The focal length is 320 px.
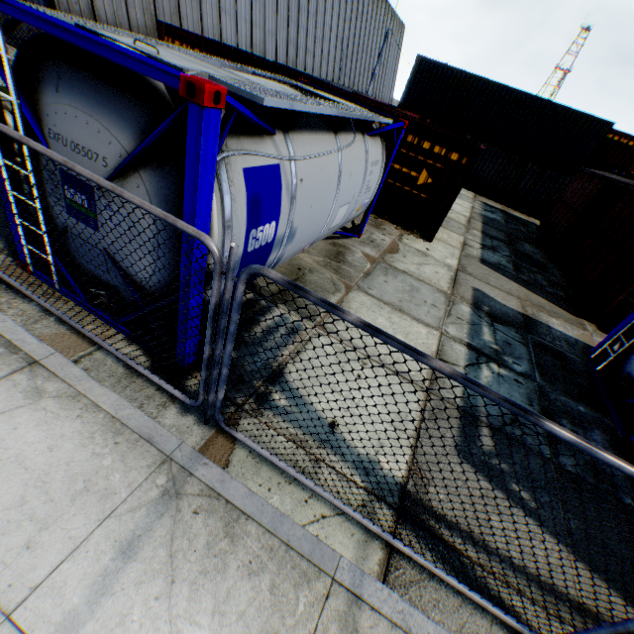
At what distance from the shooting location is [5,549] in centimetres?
232

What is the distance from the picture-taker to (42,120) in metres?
3.09

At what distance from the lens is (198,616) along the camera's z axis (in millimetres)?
2350

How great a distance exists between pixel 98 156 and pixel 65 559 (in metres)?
3.35

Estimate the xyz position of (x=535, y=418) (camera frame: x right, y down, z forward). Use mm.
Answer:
(1253, 582, 1818)

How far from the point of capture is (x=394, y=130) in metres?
7.32

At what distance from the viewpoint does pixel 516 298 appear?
9227 millimetres

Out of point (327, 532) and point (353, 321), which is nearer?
point (353, 321)

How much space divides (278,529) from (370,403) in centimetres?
203

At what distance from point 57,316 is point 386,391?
453 cm

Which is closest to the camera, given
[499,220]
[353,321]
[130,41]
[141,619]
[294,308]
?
[353,321]

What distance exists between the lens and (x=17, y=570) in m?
2.26

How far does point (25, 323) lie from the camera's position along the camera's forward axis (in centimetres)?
381

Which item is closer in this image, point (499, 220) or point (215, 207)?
point (215, 207)

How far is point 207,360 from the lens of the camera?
295 centimetres

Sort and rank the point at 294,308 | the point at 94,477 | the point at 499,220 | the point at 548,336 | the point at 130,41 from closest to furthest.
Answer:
the point at 94,477 → the point at 130,41 → the point at 294,308 → the point at 548,336 → the point at 499,220

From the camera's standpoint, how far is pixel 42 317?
3.94 meters

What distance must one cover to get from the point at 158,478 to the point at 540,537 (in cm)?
425

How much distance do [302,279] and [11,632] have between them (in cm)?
551

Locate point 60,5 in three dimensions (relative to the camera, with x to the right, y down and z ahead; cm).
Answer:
(-896, -1090, 1109)

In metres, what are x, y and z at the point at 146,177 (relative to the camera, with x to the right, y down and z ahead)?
(-1.56, -1.27, 2.89)

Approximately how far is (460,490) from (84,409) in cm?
429

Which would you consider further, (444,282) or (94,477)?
(444,282)
